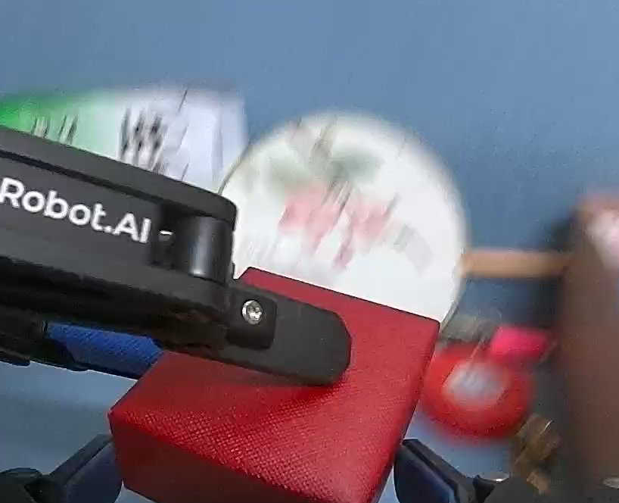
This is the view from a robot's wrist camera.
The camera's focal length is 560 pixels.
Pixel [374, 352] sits 14.4 cm from the camera.
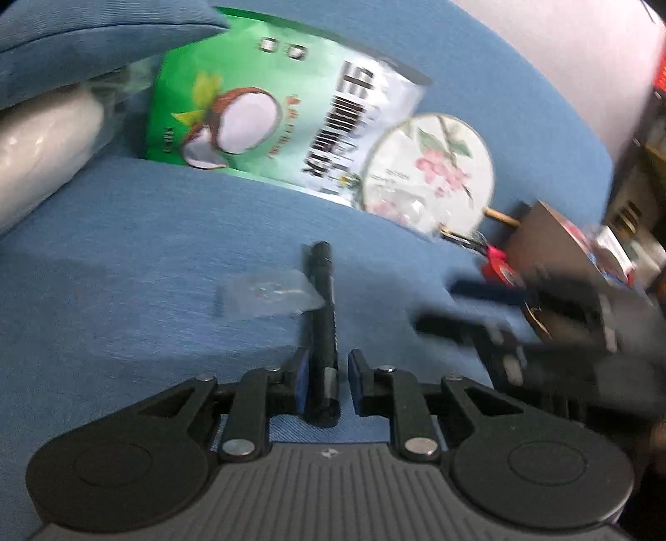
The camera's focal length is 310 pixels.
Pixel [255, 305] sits 18.5 cm from the camera.
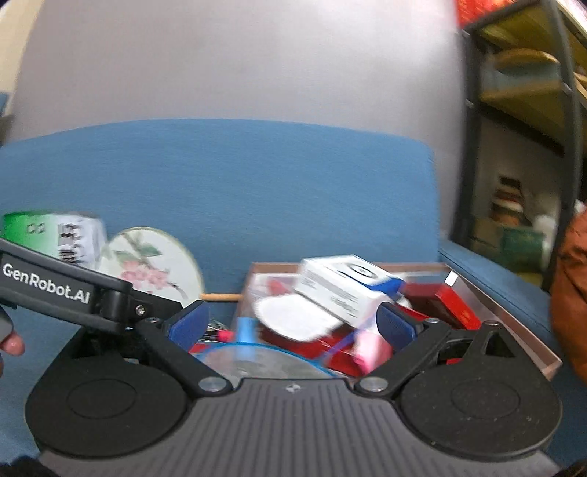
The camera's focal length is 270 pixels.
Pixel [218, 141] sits 40.0 cm from the camera.
